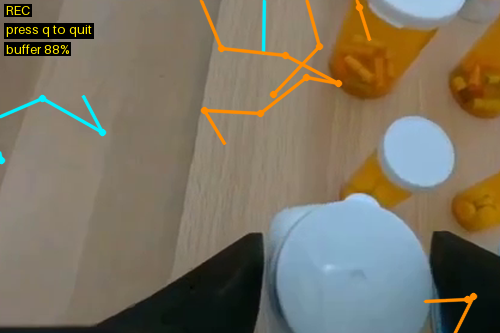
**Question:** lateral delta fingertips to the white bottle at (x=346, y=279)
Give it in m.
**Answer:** 0.002 to the left

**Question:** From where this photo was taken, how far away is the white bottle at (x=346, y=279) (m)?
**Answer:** 0.089

